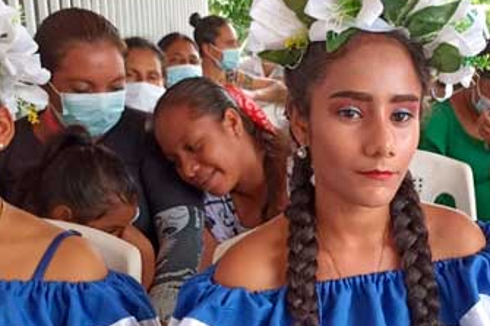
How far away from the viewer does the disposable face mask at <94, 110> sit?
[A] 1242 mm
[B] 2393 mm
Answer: B
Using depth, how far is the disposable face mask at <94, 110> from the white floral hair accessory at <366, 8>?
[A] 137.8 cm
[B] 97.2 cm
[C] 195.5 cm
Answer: B
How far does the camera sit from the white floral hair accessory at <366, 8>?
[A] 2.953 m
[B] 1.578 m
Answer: B
